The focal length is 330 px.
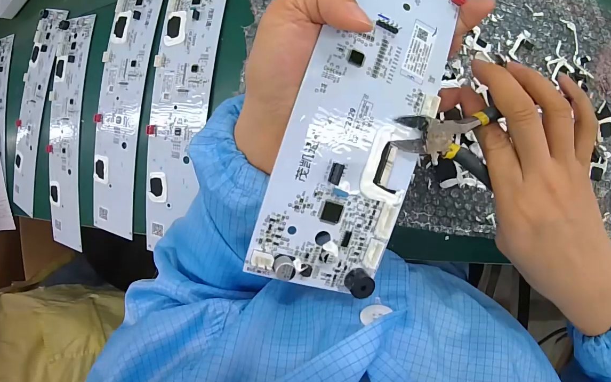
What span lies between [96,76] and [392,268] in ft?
1.303

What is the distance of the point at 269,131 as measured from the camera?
0.529 feet

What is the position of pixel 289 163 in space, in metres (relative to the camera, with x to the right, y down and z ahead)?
(-0.008, -0.013, 0.160)

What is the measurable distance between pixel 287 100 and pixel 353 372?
133mm

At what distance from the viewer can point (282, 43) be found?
14.3 centimetres

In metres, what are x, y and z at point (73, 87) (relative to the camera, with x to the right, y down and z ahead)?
(-0.307, -0.143, 0.341)

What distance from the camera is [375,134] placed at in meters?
0.165

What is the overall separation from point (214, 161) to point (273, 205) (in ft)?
0.157

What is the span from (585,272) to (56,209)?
59.8 cm

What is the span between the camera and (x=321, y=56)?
0.153m

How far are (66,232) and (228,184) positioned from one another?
1.258 feet

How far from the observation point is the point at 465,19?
0.520ft

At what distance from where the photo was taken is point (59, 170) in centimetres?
37.1

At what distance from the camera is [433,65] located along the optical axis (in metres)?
0.165

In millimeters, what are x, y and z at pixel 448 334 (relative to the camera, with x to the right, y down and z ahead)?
(90, 89, 177)

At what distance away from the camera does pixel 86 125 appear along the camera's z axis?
0.352 meters

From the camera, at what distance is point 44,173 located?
14.87 inches
